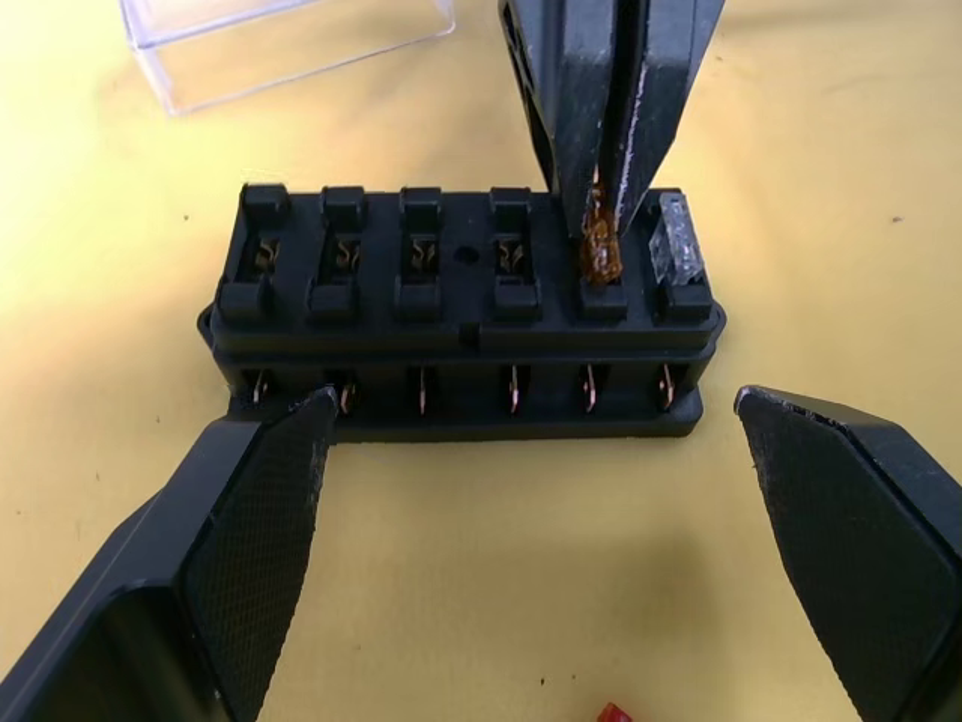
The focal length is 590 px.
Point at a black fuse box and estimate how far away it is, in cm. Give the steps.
Position in the image: (453, 322)
Edges: (460, 439), (462, 193)
Size in pixels = √((462 − 460)² + (439 − 193)²) = 246 px
True size ≈ 5.2 cm
Distance from the camera = focal length × true size ÷ size in pixels = 590 × 5.2 ÷ 246 = 12.5 cm
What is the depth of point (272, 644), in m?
0.07
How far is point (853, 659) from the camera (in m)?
0.07
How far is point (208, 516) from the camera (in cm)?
6.2
